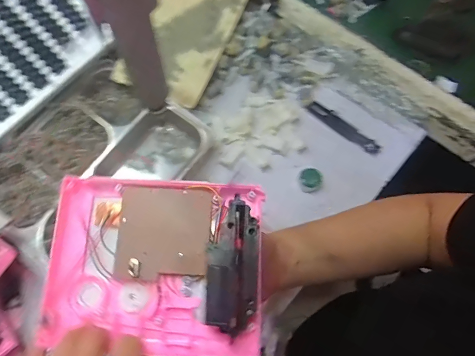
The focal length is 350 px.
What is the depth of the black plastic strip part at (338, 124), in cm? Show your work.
Edges: (308, 103), (379, 152)
True size ~ 12.8 cm
Apparent size = sqrt((379 - 308)**2 + (152 - 103)**2) = 86 px
Depth = focal length * true size / apparent size = 350 * 12.8 / 86 = 52.1 cm
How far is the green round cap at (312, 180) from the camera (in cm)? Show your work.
Edges: (310, 167), (310, 193)
True size ~ 3.6 cm
Apparent size = 193 - 167 = 26 px
Depth = focal length * true size / apparent size = 350 * 3.6 / 26 = 48.5 cm
